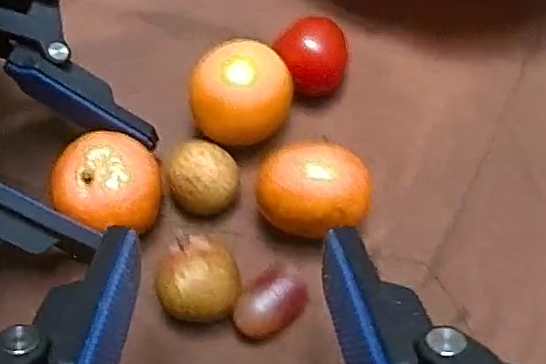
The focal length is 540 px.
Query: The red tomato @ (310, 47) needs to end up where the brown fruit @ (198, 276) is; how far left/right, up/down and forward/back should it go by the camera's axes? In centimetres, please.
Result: 4.0cm left, 7.2cm down, 5.1cm back
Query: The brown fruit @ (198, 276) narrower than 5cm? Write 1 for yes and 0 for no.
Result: 1
